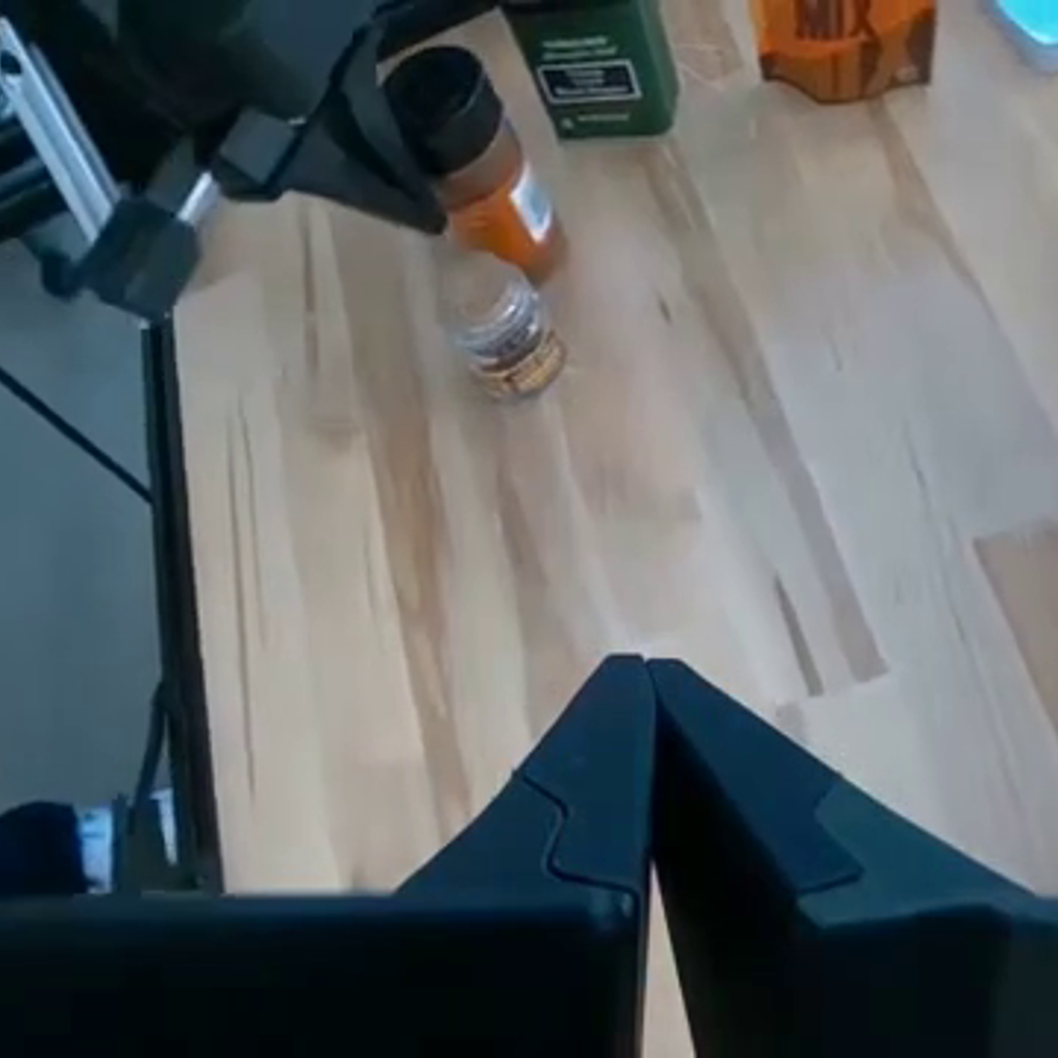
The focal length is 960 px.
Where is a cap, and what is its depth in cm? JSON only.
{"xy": [445, 104], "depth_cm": 36.4}
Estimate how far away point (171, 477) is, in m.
0.47
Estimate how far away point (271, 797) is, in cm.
39.3
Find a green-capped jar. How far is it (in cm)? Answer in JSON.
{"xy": [595, 48], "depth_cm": 40.4}
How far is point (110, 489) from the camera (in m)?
1.44
